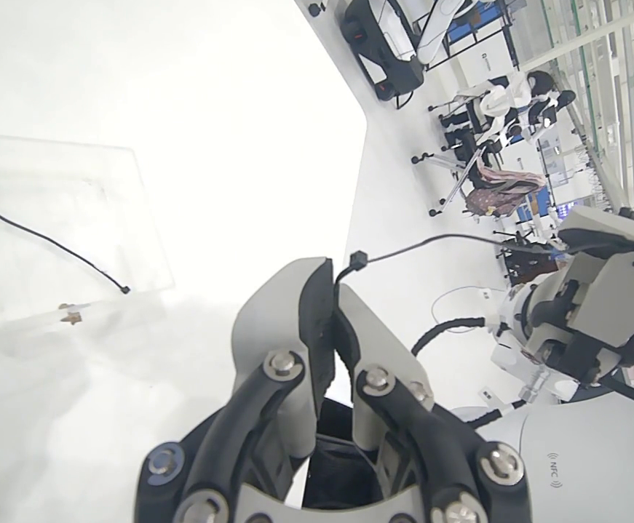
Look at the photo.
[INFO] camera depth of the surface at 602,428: 36.7 cm
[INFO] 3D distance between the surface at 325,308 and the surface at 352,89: 250.2 cm
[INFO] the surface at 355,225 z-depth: 199.5 cm
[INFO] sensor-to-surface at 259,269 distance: 34.8 cm
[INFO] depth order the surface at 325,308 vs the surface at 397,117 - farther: the surface at 397,117
